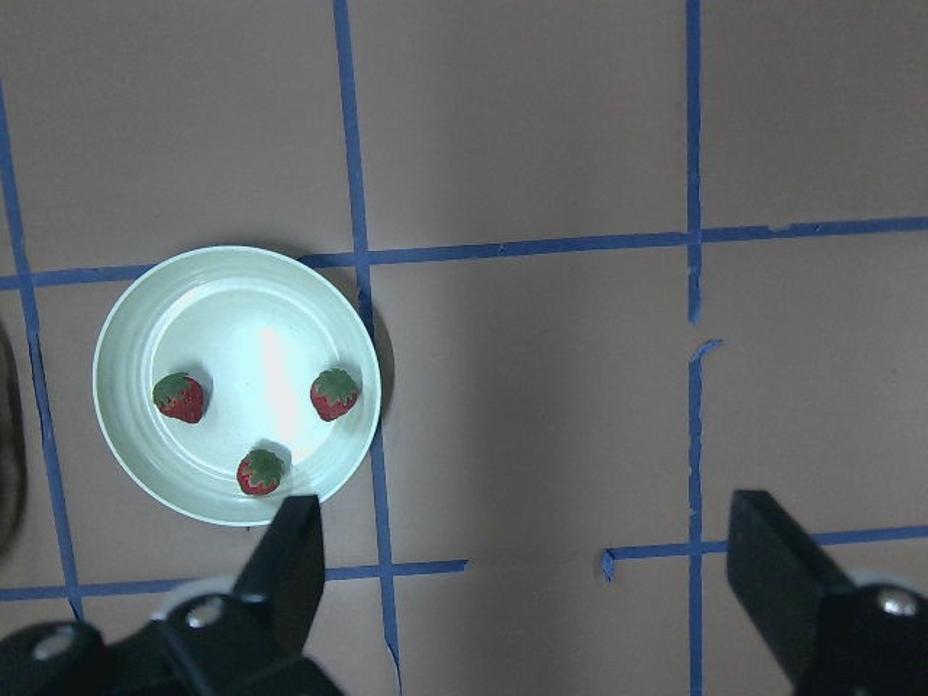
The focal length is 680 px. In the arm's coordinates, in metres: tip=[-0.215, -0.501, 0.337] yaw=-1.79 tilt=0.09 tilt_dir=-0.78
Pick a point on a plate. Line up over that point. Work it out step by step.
Plate: pixel (247, 313)
Going straight down, the gripper lands at: (479, 340)
Error right in the image ≈ -0.165 m
Error up in the image ≈ 0.024 m
Image right, in the arm's axes = (cos(yaw), sin(yaw)) = (cos(-1.79), sin(-1.79)) = (-0.217, -0.976)
Image up, in the arm's axes = (-sin(yaw), cos(yaw)) = (0.976, -0.217)
Move = error right × image right + error up × image up = -0.165 × (-0.217, -0.976) + 0.024 × (0.976, -0.217) = (0.059, 0.156) m
Goal = tip + move = (-0.215, -0.501) + (0.059, 0.156) = (-0.156, -0.345) m
Length of the move = √(0.059² + 0.156²) = 0.167 m
Lined up to begin with (within 0.02 m)? 0.167 ≥ 0.02, so no
